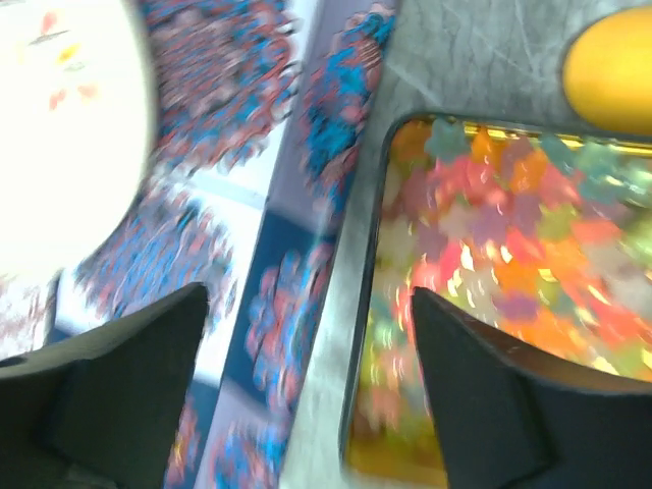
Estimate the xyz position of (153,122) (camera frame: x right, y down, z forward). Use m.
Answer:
(-0.090, -0.066, 0.209)

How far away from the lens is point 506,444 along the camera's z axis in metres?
0.073

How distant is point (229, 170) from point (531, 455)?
186 mm

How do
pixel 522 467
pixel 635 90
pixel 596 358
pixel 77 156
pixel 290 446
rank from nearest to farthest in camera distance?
pixel 522 467, pixel 635 90, pixel 596 358, pixel 77 156, pixel 290 446

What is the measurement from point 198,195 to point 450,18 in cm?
15.3

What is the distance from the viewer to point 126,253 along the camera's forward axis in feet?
0.767

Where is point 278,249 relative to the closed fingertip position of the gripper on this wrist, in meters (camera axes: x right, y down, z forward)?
(-0.018, -0.017, 0.062)

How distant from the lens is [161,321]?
110 millimetres

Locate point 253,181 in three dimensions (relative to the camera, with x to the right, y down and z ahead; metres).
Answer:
(-0.038, -0.035, 0.212)

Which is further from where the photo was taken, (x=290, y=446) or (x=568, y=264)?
(x=290, y=446)

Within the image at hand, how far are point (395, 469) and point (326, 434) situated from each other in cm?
6.1

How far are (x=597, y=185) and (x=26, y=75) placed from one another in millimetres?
290

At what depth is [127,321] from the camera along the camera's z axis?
0.104 m

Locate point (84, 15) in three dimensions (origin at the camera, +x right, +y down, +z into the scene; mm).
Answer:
(-120, -115, 197)

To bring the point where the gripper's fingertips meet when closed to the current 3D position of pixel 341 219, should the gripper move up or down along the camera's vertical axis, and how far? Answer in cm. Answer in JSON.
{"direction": "up", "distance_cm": 3.1}

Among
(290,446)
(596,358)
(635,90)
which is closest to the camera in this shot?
(635,90)

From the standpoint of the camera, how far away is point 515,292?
0.639 ft

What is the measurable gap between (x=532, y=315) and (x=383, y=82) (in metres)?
0.136

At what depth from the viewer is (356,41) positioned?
0.175m

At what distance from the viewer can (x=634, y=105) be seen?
0.167m

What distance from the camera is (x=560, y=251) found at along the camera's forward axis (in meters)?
0.186

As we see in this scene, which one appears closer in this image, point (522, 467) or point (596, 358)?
point (522, 467)

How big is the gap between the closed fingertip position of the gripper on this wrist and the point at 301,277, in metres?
0.058

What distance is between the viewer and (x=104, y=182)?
217 mm

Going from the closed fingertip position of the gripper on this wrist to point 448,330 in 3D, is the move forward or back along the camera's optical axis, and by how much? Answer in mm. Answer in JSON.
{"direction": "back", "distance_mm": 43}

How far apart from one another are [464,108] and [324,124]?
0.067 m

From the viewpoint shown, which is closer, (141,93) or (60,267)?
(141,93)
